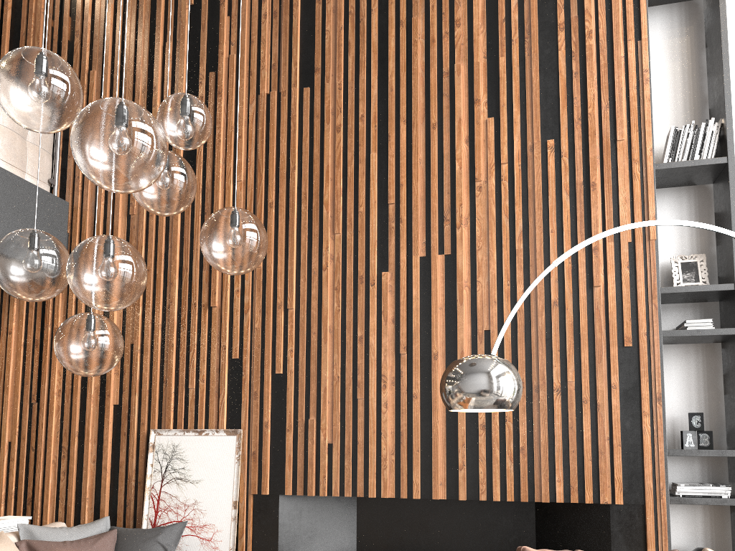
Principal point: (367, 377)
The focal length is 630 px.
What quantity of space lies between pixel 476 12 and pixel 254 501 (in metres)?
3.69

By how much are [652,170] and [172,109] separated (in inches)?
124

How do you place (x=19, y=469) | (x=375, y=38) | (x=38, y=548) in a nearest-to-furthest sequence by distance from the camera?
(x=38, y=548)
(x=375, y=38)
(x=19, y=469)

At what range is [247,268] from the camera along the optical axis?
7.26 feet

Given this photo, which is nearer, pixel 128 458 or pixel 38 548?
pixel 38 548

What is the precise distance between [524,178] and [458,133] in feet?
1.78

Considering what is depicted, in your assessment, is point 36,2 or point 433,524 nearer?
point 433,524

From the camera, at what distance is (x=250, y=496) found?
4365mm

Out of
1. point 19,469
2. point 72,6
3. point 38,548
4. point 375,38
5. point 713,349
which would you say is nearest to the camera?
point 38,548

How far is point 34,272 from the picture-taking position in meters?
1.98

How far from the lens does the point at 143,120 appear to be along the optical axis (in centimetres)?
158

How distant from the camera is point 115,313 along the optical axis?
4.76 meters

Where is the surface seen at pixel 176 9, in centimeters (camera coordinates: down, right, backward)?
(-289, -150, -494)

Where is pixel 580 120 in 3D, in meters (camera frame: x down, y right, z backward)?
(-1.66, 1.37, -4.05)

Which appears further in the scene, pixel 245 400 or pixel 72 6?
pixel 72 6

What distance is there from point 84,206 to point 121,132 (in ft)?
12.6

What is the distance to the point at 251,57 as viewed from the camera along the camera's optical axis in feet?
15.4

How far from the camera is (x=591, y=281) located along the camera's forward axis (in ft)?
12.9

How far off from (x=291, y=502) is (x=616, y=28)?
379 cm

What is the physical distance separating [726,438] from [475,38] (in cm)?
315

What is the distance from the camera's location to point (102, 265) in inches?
74.1

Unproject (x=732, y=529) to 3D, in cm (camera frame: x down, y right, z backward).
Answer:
(97, 234, -402)

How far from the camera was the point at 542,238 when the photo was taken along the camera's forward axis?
4019 millimetres
